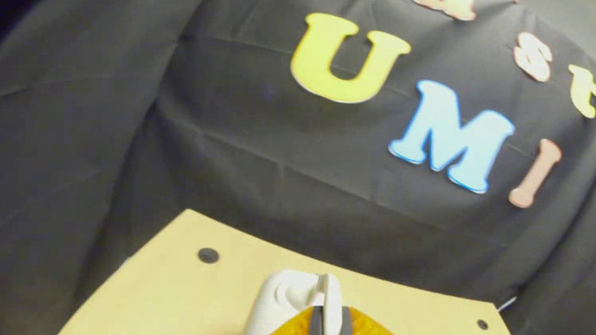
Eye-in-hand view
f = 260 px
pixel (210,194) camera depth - 1076 mm
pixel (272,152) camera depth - 995 mm
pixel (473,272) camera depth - 921 mm
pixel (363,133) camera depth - 930 mm
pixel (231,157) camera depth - 1027 mm
